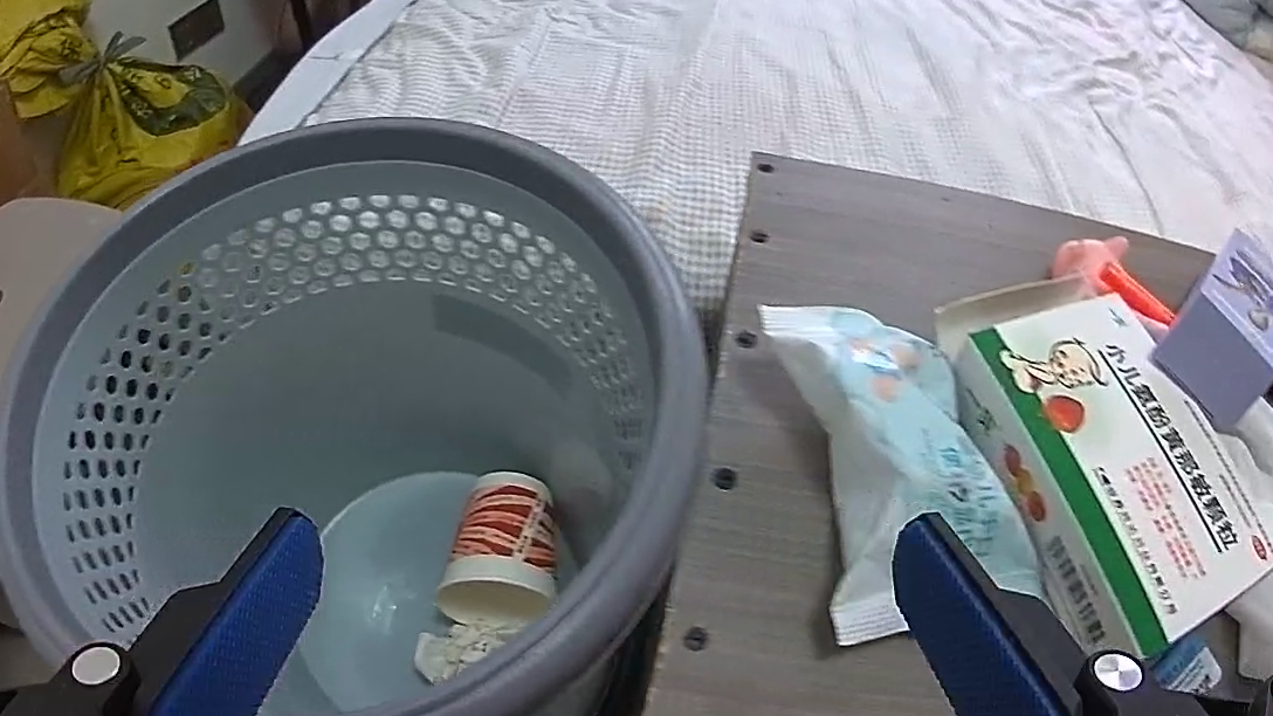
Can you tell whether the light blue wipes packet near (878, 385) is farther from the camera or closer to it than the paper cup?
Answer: closer
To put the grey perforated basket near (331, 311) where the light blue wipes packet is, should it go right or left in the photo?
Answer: right
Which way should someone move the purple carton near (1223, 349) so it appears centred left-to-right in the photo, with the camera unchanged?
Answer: left
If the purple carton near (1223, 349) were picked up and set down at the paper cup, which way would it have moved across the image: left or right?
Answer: left
